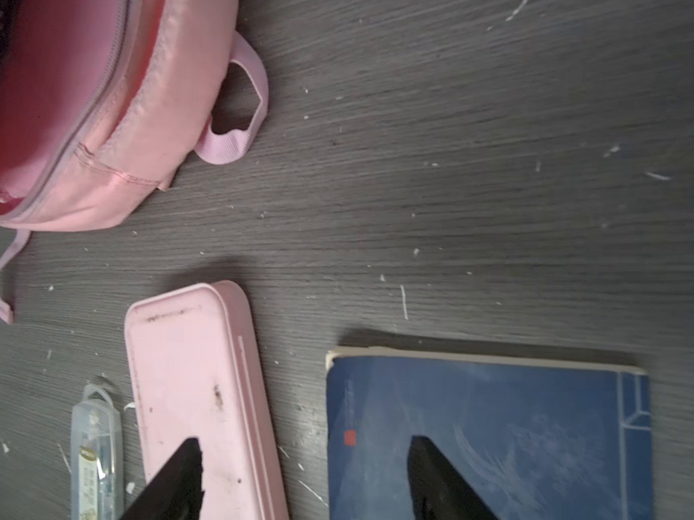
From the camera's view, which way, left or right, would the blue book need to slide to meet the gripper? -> left
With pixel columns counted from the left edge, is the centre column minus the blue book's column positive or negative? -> negative
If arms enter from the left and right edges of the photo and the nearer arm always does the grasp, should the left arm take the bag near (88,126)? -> yes
